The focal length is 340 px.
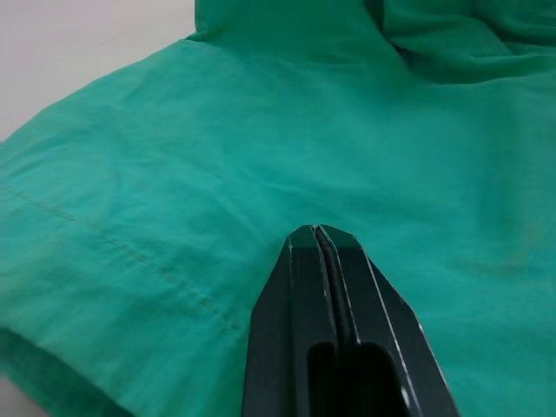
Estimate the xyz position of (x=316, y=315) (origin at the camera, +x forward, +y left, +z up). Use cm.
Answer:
(6.0, -0.7, -1.9)

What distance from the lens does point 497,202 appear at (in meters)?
0.106

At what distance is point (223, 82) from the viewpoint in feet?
0.501

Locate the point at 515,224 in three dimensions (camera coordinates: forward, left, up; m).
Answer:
(0.100, -0.071, -0.005)

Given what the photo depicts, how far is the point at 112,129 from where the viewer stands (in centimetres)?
12.8

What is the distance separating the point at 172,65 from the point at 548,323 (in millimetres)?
168

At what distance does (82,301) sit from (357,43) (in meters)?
0.152

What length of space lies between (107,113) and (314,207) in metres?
0.093

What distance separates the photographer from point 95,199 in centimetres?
9.5

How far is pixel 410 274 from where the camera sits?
0.298 feet

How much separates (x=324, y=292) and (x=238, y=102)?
0.335 feet

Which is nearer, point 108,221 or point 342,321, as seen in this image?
point 342,321

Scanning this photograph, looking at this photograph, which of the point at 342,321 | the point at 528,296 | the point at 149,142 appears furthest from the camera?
the point at 149,142

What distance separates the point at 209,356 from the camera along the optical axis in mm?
72

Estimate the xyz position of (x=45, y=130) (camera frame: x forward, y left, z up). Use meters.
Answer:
(0.127, 0.087, 0.029)

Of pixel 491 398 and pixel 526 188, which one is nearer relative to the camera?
pixel 491 398

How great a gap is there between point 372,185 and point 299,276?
5.6cm

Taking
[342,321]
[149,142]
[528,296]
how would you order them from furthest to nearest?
1. [149,142]
2. [528,296]
3. [342,321]

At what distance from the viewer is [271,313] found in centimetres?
6.2

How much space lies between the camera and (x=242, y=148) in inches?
4.84

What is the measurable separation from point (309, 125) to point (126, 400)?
107 millimetres

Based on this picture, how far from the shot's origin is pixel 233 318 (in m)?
0.078
